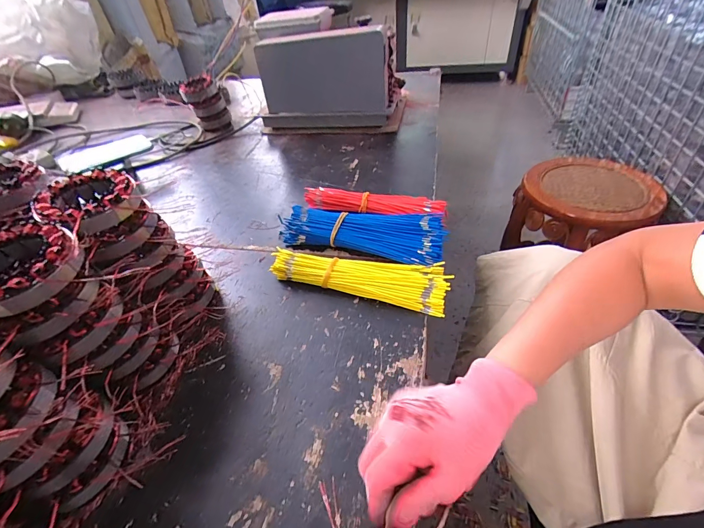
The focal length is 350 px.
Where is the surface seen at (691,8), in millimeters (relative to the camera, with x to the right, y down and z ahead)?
(847, -638, 868)

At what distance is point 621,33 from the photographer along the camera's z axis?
108.6 centimetres

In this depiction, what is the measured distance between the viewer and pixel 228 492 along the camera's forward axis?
0.312 m

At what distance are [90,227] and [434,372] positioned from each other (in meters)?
0.885

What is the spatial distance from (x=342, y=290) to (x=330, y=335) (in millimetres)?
66

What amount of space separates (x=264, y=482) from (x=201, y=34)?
2.502 m

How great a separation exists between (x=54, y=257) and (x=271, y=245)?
0.295 meters

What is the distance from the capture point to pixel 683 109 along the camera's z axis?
0.816 m

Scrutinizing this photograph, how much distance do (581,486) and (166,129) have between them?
116.8cm

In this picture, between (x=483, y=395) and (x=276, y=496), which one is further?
(x=276, y=496)

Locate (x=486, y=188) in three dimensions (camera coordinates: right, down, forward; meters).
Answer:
(0.640, -0.360, 1.658)

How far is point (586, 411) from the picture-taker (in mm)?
396

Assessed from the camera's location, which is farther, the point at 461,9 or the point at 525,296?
the point at 461,9

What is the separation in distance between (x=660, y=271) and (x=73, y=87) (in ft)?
5.582

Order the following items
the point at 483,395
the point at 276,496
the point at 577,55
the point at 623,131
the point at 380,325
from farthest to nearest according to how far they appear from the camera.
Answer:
the point at 577,55, the point at 623,131, the point at 380,325, the point at 276,496, the point at 483,395

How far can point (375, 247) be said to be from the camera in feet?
1.650

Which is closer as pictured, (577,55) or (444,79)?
(577,55)

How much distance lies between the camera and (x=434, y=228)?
0.499 m

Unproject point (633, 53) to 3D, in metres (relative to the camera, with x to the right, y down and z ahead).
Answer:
(0.825, -0.617, 1.020)

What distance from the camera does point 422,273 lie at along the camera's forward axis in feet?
1.513

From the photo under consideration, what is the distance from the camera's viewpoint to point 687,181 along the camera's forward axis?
80.4 centimetres

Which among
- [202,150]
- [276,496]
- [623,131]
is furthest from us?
[623,131]

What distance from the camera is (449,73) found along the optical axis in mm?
2331
